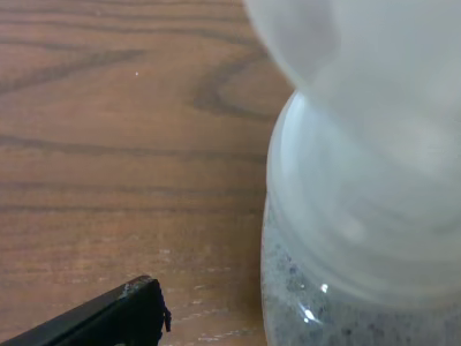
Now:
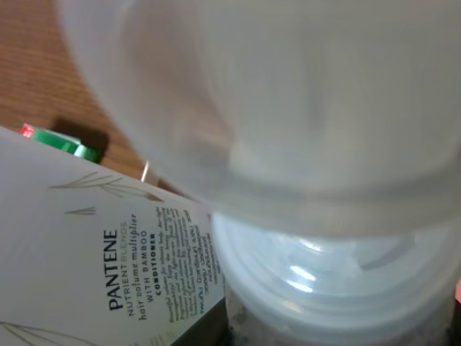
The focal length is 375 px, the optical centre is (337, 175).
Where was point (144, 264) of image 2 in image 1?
moved
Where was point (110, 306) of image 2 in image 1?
moved
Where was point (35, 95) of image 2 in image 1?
out of view
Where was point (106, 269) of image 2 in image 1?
moved
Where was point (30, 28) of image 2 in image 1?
out of view
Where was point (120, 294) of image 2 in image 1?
moved
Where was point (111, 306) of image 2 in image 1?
moved
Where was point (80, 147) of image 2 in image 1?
out of view
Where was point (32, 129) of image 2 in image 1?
out of view
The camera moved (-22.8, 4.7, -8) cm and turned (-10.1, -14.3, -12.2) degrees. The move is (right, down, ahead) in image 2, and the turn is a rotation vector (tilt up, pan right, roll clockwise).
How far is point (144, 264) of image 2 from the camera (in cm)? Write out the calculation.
Match in image 1: it moved, so can't triangulate
Depth by eye ≈ 11.1 cm
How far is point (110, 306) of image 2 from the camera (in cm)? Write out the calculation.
Match in image 1: it moved, so can't triangulate
Depth by eye ≈ 9.7 cm
